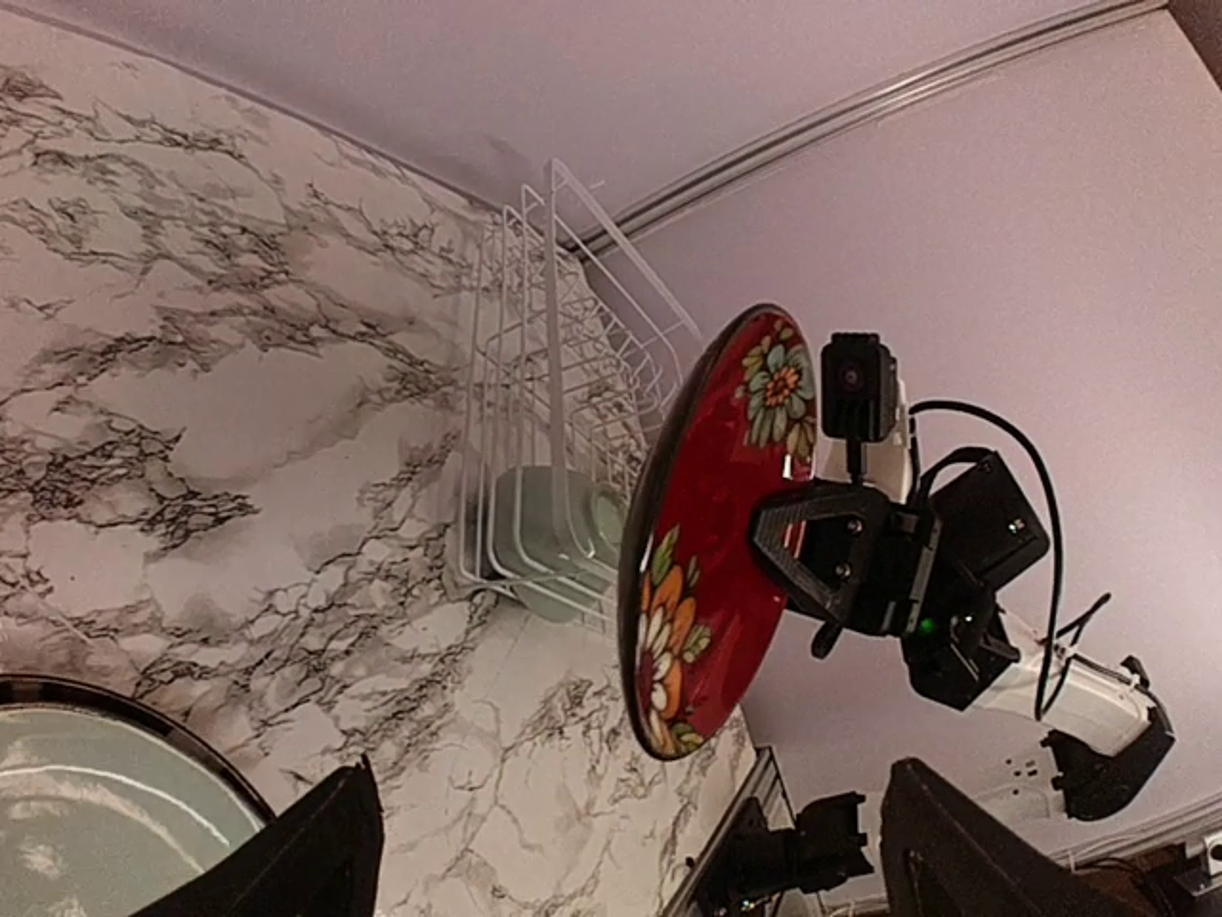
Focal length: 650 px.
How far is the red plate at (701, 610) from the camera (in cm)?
20.5
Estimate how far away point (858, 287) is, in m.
0.732
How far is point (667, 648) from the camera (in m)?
0.191
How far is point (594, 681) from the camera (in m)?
0.512
